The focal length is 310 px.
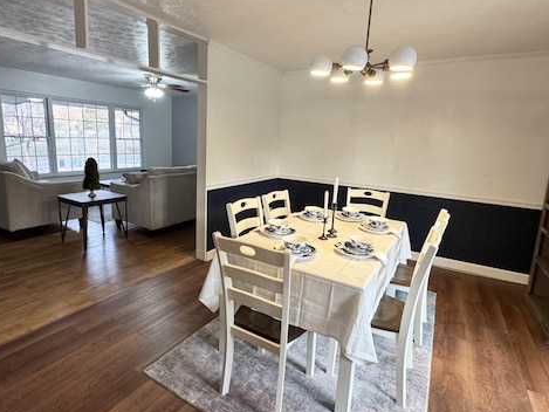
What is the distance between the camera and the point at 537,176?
327cm

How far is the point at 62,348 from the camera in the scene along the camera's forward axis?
2091 millimetres

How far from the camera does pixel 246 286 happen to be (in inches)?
74.4

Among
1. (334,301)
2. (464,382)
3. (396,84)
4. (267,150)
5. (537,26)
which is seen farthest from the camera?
(267,150)

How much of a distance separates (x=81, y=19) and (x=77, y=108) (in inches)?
194

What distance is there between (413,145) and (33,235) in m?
5.10

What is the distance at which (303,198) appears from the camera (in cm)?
465

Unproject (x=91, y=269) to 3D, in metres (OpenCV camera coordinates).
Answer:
(-1.92, 0.66, 3.21)

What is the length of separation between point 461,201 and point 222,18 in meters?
3.21

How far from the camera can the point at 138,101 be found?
7.19 m

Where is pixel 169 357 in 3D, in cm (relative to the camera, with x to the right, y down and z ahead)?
(-70, 99, 207)

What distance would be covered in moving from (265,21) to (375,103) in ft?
6.32

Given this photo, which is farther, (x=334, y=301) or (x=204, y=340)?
(x=204, y=340)

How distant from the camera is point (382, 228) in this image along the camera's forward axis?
240cm

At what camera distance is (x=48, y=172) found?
19.5 ft

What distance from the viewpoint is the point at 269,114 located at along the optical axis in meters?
4.40

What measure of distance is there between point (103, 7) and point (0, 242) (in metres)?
3.17

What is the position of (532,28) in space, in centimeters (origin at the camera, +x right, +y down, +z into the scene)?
(212, -147, 251)

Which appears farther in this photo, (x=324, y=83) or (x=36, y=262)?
(x=324, y=83)

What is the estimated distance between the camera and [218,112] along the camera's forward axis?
3474 mm

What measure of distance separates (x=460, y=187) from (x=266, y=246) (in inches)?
110

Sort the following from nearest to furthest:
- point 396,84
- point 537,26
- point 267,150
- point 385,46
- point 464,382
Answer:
1. point 464,382
2. point 537,26
3. point 385,46
4. point 396,84
5. point 267,150
